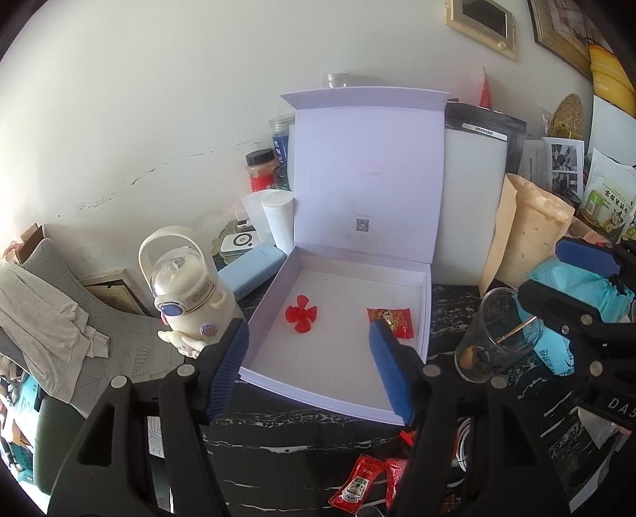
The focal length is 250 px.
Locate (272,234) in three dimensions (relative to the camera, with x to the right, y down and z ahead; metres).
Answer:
(-0.068, -0.039, 0.439)

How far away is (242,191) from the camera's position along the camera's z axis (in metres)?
0.551

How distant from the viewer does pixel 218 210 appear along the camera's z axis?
1.903 feet

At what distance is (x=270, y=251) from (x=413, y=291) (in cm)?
26.4

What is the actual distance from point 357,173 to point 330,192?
5.0cm

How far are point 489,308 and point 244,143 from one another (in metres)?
0.536

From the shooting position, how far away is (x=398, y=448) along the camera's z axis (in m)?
0.204

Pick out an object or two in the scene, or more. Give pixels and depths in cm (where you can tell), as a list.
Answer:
- red propeller [300,318]: 34.0 cm
- dark marble table [286,446]: 22.6 cm
- cream bottle [185,294]: 23.5 cm
- glass [494,334]
- blue power bank [251,275]: 41.2 cm
- red candy [391,320]

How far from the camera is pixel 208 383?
68 millimetres

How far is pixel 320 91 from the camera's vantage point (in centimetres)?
26.7

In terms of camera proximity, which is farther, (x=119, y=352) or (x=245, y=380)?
(x=119, y=352)

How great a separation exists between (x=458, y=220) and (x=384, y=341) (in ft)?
0.980

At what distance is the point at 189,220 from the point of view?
590 mm

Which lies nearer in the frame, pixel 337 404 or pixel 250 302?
pixel 337 404

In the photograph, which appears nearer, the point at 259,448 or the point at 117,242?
the point at 259,448

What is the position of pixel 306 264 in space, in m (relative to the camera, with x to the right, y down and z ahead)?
(-0.006, 0.016, 0.429)

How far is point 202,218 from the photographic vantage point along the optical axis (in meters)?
0.587

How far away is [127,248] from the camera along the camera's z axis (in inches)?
24.61
